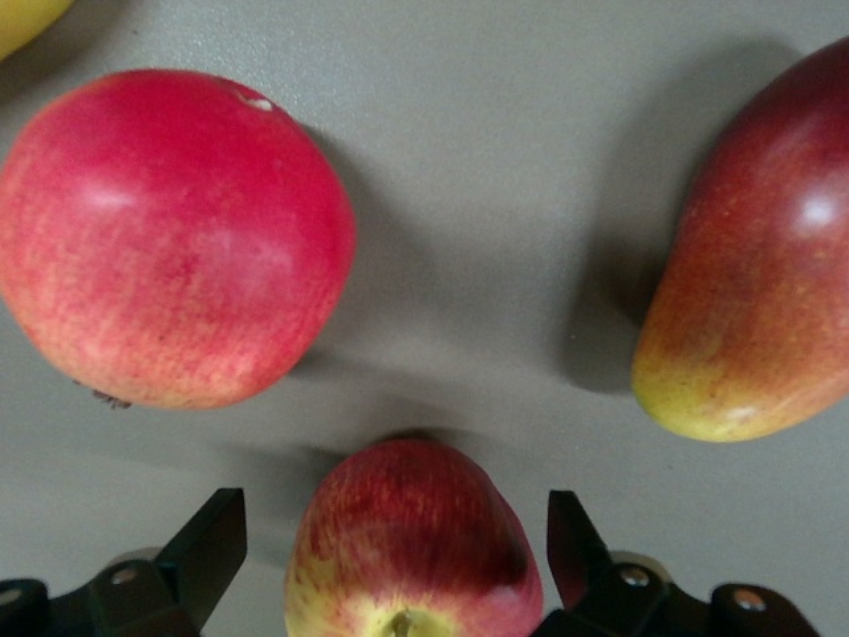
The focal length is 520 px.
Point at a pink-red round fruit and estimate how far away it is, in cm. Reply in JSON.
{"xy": [174, 239], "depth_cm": 9.3}
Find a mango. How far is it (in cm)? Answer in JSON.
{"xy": [756, 266], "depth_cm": 12.6}
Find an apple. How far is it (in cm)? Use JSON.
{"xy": [413, 544], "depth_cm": 12.7}
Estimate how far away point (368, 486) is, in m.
0.142
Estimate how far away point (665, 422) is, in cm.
15.1
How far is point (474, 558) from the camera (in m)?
0.128
